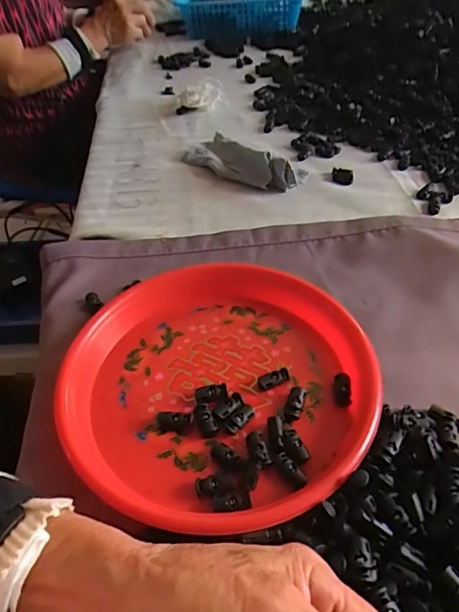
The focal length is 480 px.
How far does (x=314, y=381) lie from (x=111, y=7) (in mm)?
856

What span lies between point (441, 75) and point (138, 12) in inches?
23.34

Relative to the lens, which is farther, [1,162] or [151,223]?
[1,162]

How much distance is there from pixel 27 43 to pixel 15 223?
0.365 metres

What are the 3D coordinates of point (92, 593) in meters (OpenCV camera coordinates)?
(-0.056, 0.117, 0.195)

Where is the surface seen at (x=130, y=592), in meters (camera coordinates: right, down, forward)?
(-0.039, 0.112, 0.187)

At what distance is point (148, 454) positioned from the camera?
373mm

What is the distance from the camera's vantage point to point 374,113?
72.8 cm

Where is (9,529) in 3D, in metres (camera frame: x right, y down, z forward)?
(-0.098, 0.099, 0.212)

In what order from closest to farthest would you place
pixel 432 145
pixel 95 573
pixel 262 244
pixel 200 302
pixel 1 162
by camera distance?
pixel 95 573 → pixel 200 302 → pixel 262 244 → pixel 432 145 → pixel 1 162

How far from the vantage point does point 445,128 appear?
2.283 feet

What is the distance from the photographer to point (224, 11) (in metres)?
1.066

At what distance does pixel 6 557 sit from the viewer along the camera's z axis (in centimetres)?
20.2

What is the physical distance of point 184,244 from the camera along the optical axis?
21.82 inches

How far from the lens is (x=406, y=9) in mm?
841

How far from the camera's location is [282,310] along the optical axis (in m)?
0.464

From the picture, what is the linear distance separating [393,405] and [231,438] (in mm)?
135

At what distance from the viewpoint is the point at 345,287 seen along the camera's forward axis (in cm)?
49.8

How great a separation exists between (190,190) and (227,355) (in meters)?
0.291

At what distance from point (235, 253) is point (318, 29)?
759mm

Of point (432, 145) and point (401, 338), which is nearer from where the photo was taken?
point (401, 338)

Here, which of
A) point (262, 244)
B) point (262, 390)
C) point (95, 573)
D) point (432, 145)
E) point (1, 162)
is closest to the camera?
point (95, 573)

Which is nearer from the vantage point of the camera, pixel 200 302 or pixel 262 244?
pixel 200 302
